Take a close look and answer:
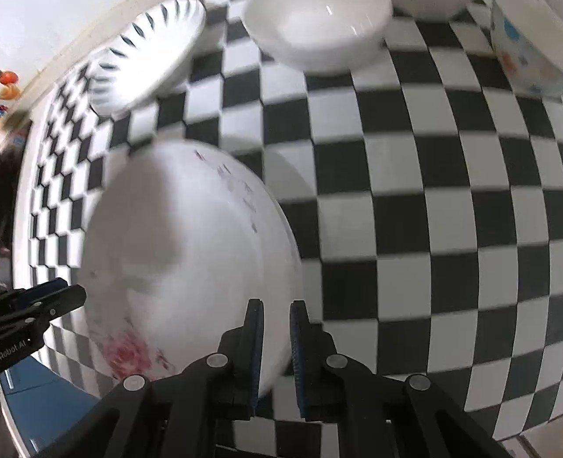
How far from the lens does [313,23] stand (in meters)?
0.19

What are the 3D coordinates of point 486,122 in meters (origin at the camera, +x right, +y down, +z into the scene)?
(0.158, -0.084, 0.153)

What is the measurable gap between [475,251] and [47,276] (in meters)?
0.48

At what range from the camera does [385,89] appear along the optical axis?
0.581 feet

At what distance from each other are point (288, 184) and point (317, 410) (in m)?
0.15

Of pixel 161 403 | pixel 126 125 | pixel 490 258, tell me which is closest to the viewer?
pixel 161 403

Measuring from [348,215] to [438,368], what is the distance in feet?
0.42

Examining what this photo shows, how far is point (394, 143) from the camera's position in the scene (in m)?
0.17

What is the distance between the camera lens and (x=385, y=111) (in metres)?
0.18

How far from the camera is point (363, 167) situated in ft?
0.58

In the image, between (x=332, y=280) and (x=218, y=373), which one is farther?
(x=332, y=280)

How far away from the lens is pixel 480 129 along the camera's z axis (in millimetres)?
155

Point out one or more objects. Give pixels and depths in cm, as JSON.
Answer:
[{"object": "white bowl", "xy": [322, 24], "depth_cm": 19.1}]

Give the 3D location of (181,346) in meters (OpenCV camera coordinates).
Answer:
(-0.075, 0.088, 0.183)

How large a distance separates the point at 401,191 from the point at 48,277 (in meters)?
0.43

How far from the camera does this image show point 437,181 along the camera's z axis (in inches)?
6.39

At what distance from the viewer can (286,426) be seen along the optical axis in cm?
17.0

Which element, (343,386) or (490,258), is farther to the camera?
(490,258)
